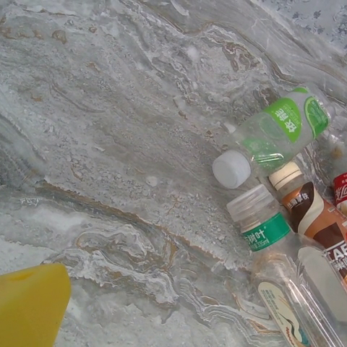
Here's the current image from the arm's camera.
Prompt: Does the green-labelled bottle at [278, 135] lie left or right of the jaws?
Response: right

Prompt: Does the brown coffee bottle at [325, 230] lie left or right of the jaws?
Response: right

